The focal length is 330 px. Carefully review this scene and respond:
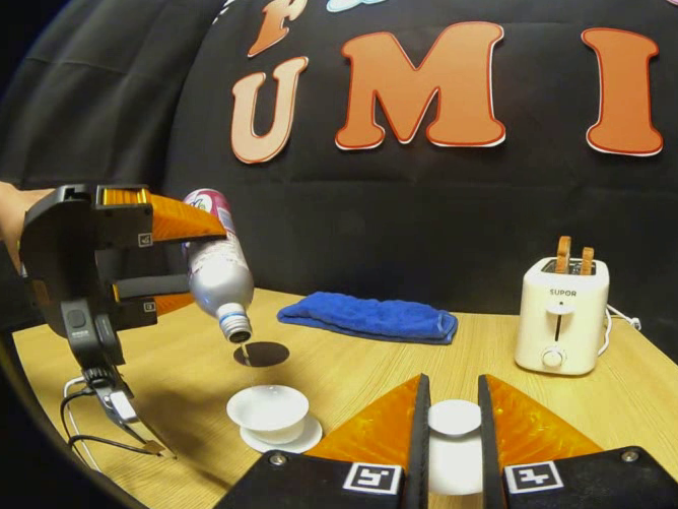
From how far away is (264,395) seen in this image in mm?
289

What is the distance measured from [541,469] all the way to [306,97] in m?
0.848

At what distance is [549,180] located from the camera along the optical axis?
0.452 metres

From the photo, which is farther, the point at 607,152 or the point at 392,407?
the point at 607,152

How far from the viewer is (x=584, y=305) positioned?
295 mm

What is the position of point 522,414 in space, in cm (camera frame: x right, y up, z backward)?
(6.4, -7.3, -9.7)

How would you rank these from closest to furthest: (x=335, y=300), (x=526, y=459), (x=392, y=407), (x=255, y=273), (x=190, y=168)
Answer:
(x=526, y=459)
(x=392, y=407)
(x=335, y=300)
(x=255, y=273)
(x=190, y=168)

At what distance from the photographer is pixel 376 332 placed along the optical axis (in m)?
0.558

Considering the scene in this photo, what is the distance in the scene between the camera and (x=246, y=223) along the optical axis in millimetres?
899

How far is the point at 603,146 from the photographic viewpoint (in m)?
0.368

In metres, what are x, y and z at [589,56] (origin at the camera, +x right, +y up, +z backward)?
(0.396, 0.403, -0.333)

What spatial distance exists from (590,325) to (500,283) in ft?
0.911

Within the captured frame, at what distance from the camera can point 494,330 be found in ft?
1.730

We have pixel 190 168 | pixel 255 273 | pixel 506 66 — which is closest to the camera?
pixel 506 66

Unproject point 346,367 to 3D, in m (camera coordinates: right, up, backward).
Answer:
(0.001, -0.191, -0.465)

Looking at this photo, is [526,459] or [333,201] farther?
[333,201]

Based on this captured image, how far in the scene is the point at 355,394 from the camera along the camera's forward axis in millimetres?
386

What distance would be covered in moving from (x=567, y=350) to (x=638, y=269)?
276mm

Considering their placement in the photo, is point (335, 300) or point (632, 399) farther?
point (335, 300)

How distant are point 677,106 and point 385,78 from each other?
58.7 centimetres

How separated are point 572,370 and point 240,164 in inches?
37.36

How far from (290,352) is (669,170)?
0.737 meters

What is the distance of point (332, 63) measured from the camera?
66.6 cm
